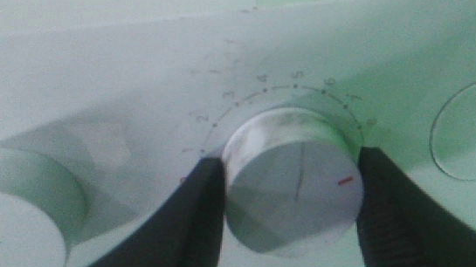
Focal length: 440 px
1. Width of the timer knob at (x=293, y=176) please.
The span of the timer knob at (x=293, y=176) from edge to edge is 0.033 m.
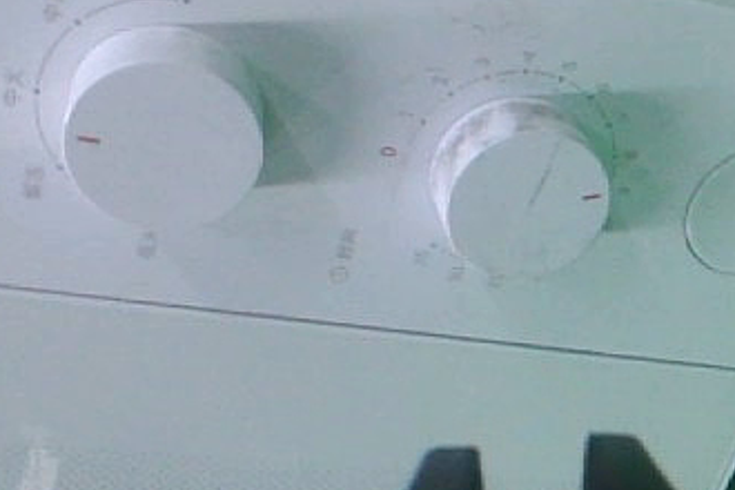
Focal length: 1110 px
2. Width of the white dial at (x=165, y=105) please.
The span of the white dial at (x=165, y=105) from edge to edge is 0.035 m.
